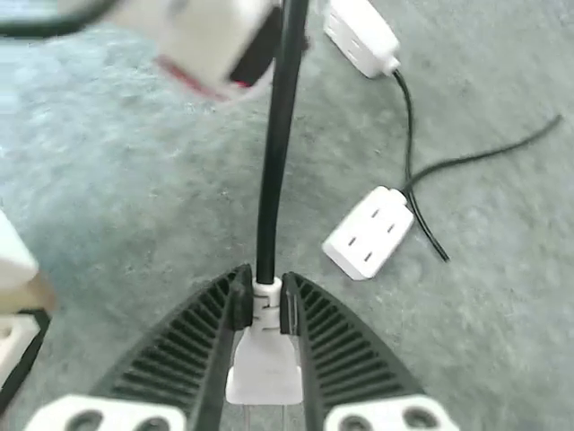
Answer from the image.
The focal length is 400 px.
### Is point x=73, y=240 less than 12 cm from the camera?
No.

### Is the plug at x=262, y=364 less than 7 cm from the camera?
No.

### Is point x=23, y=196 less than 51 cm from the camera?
Yes.

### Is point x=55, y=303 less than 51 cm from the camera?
Yes.

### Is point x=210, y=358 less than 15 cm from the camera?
Yes.

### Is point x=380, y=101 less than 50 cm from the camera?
Yes.

